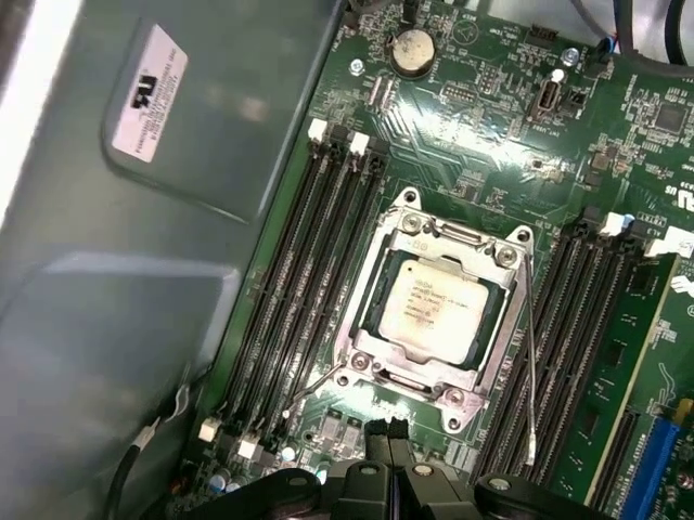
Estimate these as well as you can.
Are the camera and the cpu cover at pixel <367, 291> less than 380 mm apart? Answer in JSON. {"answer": true}
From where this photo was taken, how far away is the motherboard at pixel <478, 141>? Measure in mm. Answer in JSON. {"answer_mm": 204}
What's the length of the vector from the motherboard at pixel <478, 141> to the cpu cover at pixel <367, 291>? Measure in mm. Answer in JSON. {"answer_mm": 89}
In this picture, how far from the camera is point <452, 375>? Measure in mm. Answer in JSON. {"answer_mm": 195}
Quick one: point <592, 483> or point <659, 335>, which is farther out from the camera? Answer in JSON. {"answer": "point <659, 335>"}
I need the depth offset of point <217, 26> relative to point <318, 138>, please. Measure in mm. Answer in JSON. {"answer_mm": -74}
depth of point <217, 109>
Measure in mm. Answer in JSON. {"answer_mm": 137}
